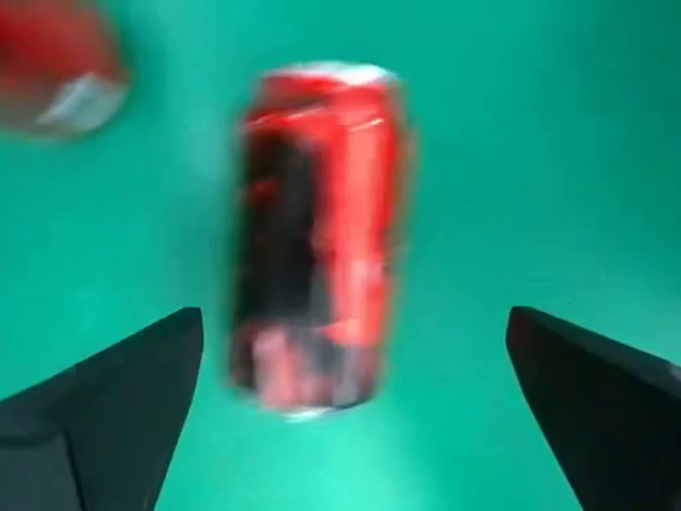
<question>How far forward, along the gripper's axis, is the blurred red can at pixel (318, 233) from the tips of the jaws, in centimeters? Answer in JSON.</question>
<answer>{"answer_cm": 5}</answer>
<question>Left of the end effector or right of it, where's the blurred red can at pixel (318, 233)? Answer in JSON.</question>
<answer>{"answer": "left"}</answer>
